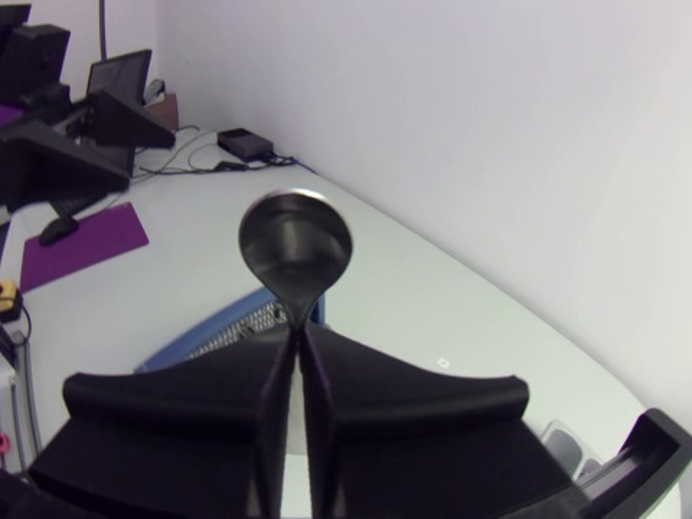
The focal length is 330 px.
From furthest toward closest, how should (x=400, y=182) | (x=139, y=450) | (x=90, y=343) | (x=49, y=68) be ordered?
(x=400, y=182)
(x=90, y=343)
(x=49, y=68)
(x=139, y=450)

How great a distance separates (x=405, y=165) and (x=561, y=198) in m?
0.385

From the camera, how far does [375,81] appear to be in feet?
2.390

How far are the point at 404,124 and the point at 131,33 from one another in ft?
7.949

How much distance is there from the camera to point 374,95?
75.0 centimetres

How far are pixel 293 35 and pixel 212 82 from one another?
0.738 m

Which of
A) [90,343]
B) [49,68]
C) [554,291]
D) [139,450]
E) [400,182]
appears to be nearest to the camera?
[139,450]

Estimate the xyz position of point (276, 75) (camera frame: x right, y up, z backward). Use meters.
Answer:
(-0.226, 0.637, -0.990)

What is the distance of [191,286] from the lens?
0.569 metres

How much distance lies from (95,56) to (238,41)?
5.278 ft

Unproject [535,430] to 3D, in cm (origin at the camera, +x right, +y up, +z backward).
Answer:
(31.0, -27.0, -40.6)

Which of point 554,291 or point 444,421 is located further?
point 554,291

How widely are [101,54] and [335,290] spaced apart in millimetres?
2557

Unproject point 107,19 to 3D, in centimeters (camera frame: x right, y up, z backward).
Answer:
(-171.0, 180.3, -144.7)

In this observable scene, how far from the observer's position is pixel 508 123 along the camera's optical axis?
543 mm

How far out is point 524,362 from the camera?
20.31 inches

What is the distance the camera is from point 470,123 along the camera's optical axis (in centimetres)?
60.4

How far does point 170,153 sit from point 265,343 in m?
1.265

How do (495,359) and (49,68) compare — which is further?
(495,359)

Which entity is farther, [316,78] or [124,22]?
[124,22]

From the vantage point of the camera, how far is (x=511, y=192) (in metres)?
0.598

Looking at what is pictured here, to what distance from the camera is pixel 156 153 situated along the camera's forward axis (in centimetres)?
107.3

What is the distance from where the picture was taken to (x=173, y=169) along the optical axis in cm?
96.6
